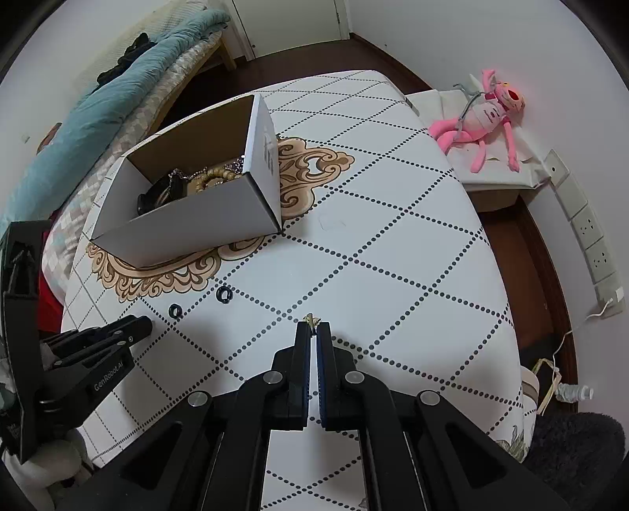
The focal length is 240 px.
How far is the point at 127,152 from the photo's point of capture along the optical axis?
1.185 ft

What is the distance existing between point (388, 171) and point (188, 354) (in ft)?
0.779

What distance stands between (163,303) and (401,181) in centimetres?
24.5

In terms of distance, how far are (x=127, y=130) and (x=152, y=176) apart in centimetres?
45.0

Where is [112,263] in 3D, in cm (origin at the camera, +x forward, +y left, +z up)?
(23.5, 26.0, 0.4)

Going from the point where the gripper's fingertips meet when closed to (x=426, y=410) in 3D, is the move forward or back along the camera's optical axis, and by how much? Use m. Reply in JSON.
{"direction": "back", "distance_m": 0.076}

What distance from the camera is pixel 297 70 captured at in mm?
1228

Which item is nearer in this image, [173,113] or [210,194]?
[210,194]

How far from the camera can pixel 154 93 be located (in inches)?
20.98

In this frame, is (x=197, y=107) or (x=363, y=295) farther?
(x=197, y=107)

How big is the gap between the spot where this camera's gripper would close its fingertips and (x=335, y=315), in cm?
3.9

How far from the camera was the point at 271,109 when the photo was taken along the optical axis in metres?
0.282

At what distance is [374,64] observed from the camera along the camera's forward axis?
3.698 feet

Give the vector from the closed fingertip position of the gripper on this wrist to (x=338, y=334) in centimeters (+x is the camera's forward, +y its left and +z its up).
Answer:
(3.1, -1.6, -0.9)

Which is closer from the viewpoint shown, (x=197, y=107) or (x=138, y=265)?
(x=138, y=265)

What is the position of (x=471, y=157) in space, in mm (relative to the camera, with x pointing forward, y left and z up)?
(492, -419, 291)

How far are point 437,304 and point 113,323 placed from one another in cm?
26.4

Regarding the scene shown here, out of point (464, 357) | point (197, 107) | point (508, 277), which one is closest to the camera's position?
point (464, 357)

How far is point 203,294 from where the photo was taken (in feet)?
0.626

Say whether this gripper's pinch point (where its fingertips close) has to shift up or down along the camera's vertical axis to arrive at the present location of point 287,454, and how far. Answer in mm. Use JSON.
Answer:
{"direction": "down", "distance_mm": 95}

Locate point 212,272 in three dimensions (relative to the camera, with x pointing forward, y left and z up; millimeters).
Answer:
(197, 87, -5)

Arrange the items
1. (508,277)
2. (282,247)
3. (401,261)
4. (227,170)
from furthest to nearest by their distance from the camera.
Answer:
1. (508,277)
2. (227,170)
3. (282,247)
4. (401,261)

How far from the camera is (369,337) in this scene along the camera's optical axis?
155 mm

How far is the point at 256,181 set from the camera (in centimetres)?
14.6

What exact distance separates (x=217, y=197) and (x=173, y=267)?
105mm

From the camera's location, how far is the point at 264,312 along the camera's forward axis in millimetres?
175

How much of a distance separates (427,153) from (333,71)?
1451mm
